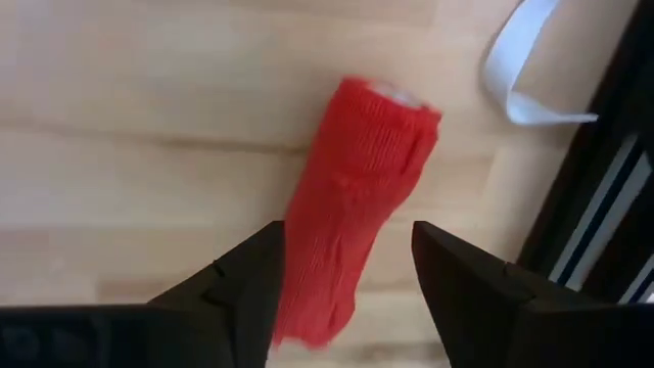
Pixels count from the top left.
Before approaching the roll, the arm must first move 0.2 cm right and 0.6 cm up.
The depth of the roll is 12.9 cm.
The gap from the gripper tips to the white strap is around 10.7 cm.
